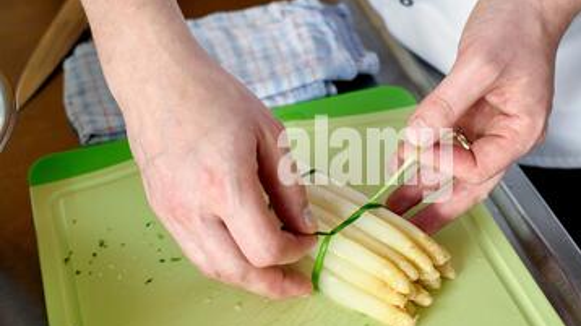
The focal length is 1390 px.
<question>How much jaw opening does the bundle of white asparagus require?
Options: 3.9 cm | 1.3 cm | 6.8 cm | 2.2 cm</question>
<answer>6.8 cm</answer>
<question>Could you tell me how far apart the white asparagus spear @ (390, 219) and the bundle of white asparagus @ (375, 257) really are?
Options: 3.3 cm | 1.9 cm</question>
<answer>3.3 cm</answer>
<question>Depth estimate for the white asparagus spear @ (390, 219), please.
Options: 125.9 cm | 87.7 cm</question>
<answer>87.7 cm</answer>
